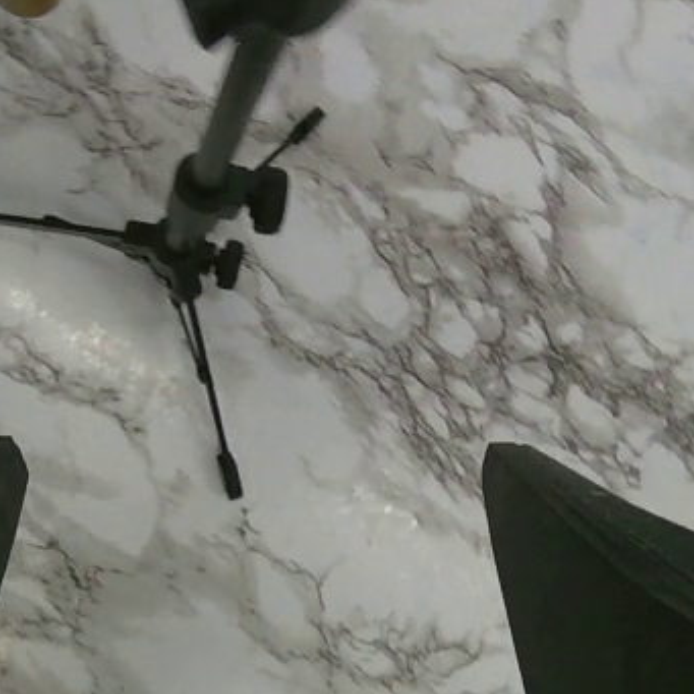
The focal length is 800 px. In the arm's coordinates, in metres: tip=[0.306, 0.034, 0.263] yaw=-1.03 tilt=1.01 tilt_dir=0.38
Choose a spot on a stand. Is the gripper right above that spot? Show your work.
Stand: at (212, 190)
Going straight down, the gripper lands at: (154, 460)
Gap right in the image: about 0.007 m
Gap up in the image: about 0.090 m
Image right, in the arm's axes = (cos(yaw), sin(yaw)) = (cos(-1.03), sin(-1.03)) = (0.515, -0.857)
Image up, in the arm's axes = (-sin(yaw), cos(yaw)) = (0.857, 0.515)
Move = gap right * image right + gap up * image up = 0.007 * (0.515, -0.857) + 0.090 * (0.857, 0.515) = (0.081, 0.040) m
New position = tip + move = (0.306, 0.034) + (0.081, 0.040) = (0.387, 0.074) m
Distance to move = sqrt(0.081^2 + 0.040^2) = 0.090 m
Lined up (within 0.02 m)? 0.090 >= 0.02, so no
